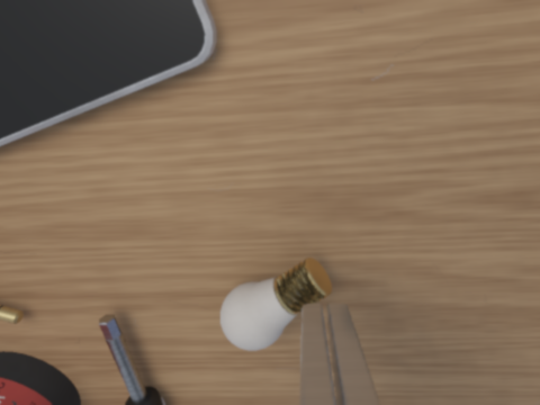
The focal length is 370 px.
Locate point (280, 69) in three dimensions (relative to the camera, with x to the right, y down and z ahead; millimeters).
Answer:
(4, -45, 125)

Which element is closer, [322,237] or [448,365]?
[322,237]

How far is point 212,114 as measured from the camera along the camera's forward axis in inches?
5.32

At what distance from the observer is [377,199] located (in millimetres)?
142

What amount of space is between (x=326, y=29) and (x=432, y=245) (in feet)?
0.30

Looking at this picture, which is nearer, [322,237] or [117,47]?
[117,47]

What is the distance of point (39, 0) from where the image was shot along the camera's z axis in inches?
4.62

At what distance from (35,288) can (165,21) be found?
5.54 inches

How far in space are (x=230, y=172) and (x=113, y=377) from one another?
5.52 inches

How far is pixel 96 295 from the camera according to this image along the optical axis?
7.12 inches

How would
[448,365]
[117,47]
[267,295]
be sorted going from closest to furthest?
[117,47] → [267,295] → [448,365]

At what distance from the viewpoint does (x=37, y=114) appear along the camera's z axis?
0.13 metres

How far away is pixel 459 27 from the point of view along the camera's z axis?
11.3 centimetres

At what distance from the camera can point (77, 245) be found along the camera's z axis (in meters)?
0.17

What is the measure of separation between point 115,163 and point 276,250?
2.84 inches

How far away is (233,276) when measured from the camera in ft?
0.55

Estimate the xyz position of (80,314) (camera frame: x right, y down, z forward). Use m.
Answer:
(-0.092, 0.054, 0.188)

